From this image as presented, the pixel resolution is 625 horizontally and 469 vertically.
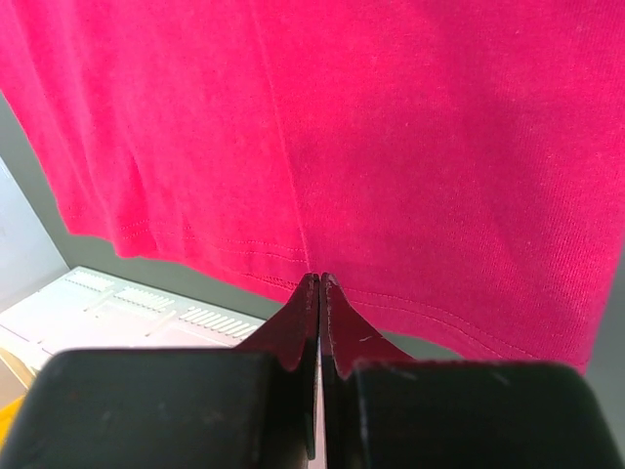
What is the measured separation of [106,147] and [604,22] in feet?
0.765

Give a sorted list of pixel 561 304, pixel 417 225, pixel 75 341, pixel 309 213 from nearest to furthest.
pixel 561 304 < pixel 417 225 < pixel 309 213 < pixel 75 341

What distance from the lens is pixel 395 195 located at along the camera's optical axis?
0.144 meters

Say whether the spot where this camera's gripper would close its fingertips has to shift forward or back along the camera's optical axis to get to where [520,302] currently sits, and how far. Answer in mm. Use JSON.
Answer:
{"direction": "back", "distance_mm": 18}

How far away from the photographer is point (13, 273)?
34.8 centimetres

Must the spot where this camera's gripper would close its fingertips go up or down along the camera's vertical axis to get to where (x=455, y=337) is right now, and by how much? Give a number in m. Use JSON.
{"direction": "down", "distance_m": 0.024}

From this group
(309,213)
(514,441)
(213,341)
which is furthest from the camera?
(213,341)

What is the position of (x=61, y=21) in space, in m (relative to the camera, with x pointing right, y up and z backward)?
(-0.127, 0.106, -0.188)

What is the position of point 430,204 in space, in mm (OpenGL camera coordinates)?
(41, 11, -138)

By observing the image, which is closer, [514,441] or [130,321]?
[514,441]

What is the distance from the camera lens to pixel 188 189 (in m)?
0.208

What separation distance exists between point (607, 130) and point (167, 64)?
0.168 metres

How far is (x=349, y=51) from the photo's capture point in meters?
0.124

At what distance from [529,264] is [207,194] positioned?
0.153 meters

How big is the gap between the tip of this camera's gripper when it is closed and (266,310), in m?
0.095

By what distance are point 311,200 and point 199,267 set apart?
0.374ft

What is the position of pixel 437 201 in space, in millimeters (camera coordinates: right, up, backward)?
(43, 12, -136)

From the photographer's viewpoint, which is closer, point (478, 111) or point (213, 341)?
point (478, 111)

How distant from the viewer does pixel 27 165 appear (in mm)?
309

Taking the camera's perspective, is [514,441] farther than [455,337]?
No

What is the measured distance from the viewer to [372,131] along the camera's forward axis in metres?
0.135

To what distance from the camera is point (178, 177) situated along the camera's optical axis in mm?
208

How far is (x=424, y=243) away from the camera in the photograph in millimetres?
147

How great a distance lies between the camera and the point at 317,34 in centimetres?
12.6

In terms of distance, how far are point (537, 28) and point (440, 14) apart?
0.025 meters

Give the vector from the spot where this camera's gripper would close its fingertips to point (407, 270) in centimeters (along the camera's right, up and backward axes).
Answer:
(3.6, 0.5, -0.8)
